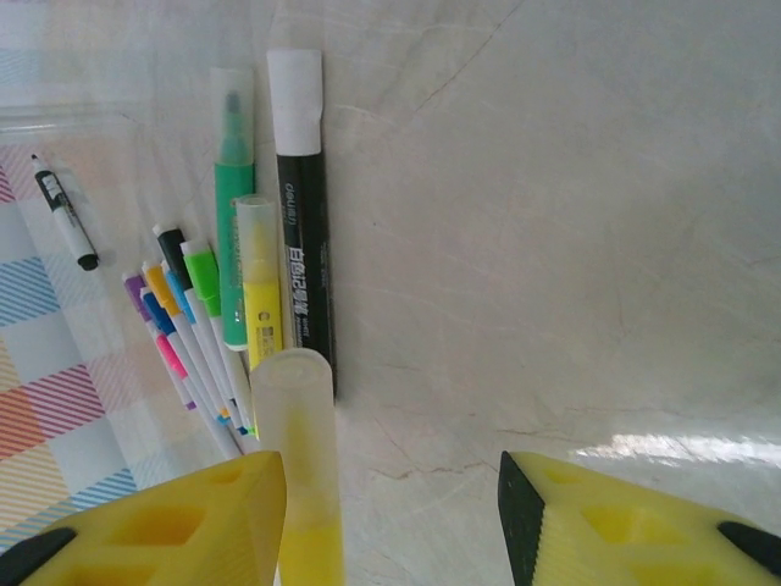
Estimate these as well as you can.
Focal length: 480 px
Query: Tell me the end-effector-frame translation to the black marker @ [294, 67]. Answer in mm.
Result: Left 30 mm, then up 70 mm, then forward 98 mm
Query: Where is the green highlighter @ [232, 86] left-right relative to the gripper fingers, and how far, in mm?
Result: Left 62 mm
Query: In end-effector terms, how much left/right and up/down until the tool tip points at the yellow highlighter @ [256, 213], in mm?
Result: Left 53 mm, then up 18 mm
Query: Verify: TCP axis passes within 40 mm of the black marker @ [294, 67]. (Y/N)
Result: N
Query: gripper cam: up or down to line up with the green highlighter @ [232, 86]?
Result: Up
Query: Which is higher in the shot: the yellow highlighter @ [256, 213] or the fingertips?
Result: The yellow highlighter @ [256, 213]
